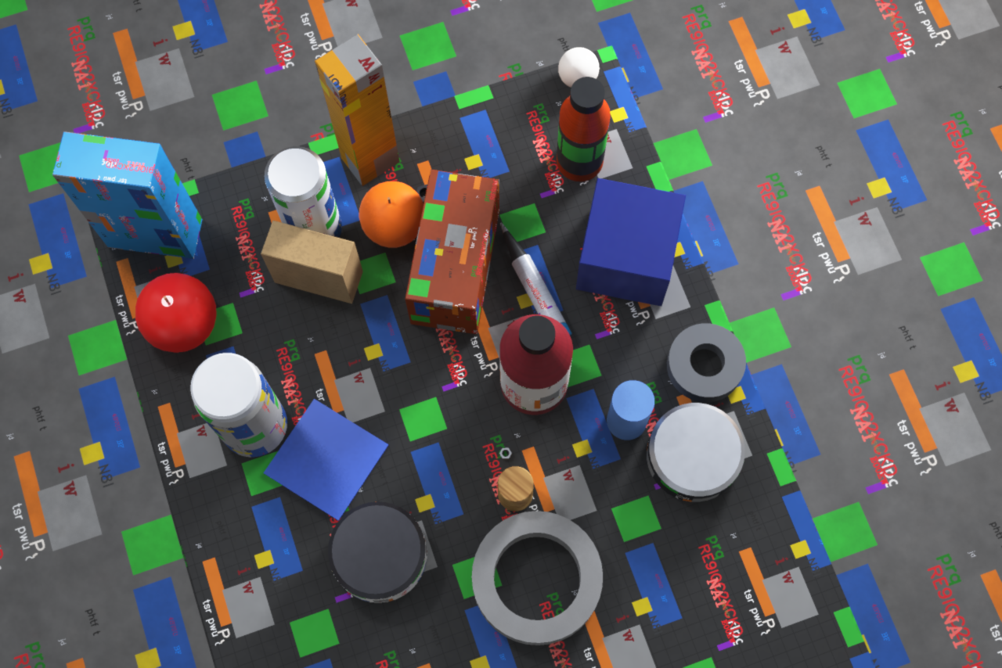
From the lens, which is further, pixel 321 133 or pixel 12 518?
pixel 321 133

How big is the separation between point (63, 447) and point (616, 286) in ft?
3.77

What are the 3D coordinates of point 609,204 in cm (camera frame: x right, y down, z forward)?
(9.8, -11.8, 126.2)

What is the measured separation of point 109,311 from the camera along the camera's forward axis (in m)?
2.17

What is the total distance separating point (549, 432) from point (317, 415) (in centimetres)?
21.3

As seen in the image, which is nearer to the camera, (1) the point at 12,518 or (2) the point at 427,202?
(2) the point at 427,202

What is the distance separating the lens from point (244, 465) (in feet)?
4.15

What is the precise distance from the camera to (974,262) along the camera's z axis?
2186 mm

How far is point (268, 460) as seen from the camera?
1266 mm

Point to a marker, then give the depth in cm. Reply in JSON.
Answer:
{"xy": [532, 280], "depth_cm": 129.7}

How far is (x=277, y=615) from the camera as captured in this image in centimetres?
122.5

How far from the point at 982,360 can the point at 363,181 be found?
1199 mm

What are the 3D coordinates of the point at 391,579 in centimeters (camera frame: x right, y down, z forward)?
(-9.5, 21.2, 119.9)

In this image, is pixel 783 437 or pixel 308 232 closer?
pixel 308 232

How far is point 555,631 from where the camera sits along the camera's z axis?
47.06 inches

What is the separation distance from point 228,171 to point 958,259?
4.240 ft

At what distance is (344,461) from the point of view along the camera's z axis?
1.26 metres

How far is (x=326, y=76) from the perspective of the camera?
116.4 cm
